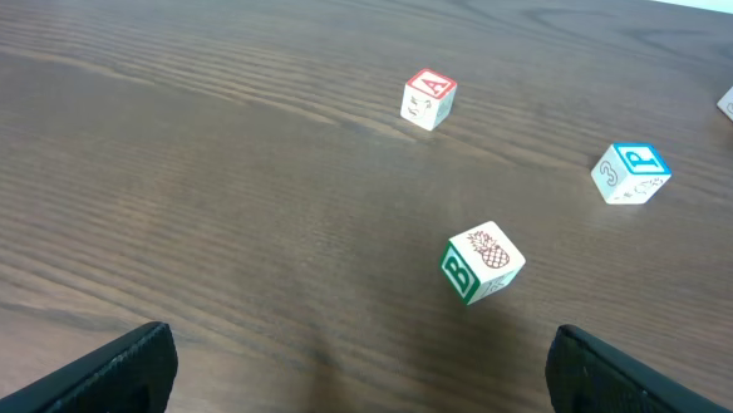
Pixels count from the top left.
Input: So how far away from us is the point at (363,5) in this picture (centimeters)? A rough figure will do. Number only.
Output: 44
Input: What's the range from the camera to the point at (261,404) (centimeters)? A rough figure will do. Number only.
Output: 19
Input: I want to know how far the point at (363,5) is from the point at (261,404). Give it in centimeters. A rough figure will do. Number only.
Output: 40
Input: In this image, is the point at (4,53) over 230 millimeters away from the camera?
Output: Yes
